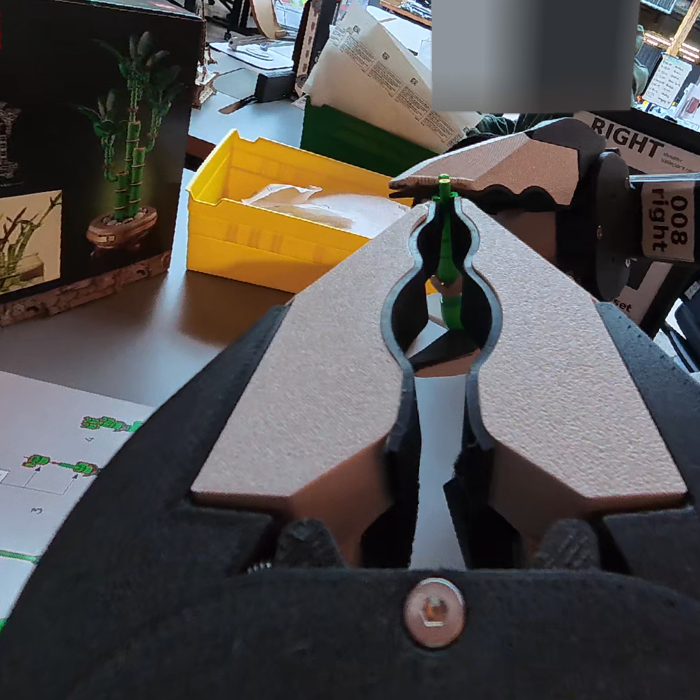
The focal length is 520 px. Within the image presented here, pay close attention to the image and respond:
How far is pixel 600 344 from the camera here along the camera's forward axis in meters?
0.081

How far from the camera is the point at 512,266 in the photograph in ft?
0.327

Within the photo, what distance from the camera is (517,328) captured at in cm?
8.6

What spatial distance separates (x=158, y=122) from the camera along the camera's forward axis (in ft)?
1.525

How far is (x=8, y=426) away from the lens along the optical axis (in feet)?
1.398

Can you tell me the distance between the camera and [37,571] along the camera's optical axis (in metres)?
0.072

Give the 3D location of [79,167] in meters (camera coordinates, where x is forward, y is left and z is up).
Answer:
(0.440, 0.208, 0.153)

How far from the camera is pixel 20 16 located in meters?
0.341

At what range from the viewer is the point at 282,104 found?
1094 mm

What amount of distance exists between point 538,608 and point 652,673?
1.1cm

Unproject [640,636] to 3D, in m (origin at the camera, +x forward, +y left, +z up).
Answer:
(0.050, -0.028, -0.026)

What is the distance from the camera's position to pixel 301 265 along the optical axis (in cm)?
59.2

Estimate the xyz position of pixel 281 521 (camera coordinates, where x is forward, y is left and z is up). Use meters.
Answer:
(0.071, 0.007, -0.019)
